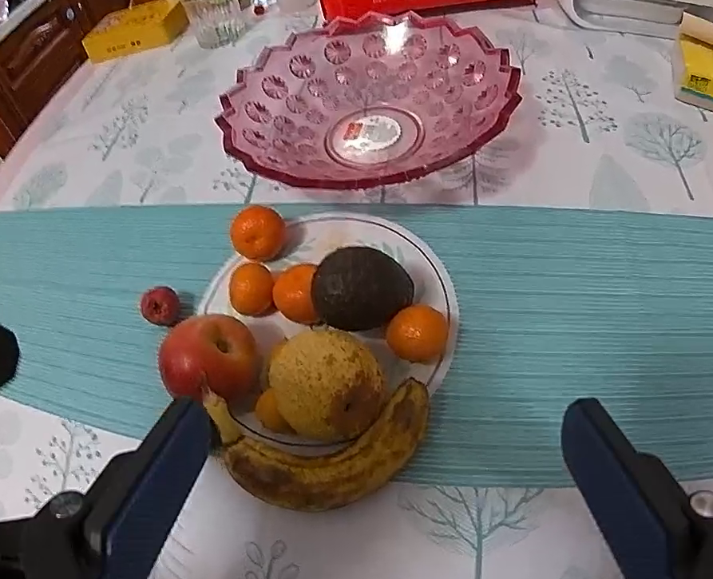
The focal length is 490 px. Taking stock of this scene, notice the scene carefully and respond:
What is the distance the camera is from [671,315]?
313mm

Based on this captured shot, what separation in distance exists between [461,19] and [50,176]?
58.7 cm

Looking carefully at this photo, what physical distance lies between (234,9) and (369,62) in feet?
0.89

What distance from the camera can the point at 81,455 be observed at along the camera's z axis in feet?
1.08

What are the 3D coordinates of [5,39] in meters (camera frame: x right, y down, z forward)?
(-1.134, -0.768, 1.101)

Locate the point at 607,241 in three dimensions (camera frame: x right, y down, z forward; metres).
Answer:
(0.203, -0.038, 0.358)

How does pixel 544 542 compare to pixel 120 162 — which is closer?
pixel 544 542

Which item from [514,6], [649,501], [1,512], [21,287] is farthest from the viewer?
[514,6]

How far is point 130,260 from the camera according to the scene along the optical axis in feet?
1.41

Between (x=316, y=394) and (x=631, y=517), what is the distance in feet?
0.67

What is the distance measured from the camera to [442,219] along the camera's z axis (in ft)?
1.30

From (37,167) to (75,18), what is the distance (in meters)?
1.31

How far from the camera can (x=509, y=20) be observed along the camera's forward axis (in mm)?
560

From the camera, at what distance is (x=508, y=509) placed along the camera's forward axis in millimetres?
269

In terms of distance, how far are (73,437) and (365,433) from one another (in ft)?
0.81

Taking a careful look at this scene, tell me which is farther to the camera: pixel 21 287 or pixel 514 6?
pixel 514 6

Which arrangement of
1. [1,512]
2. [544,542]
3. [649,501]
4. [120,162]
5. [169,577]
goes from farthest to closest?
[120,162], [1,512], [169,577], [544,542], [649,501]

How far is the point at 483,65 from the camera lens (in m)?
0.42

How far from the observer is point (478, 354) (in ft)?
1.08

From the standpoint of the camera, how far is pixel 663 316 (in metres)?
0.31

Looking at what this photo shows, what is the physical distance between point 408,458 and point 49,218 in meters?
0.48

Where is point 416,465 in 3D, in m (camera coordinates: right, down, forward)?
(0.037, 0.112, 0.295)

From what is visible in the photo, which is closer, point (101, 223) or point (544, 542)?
point (544, 542)
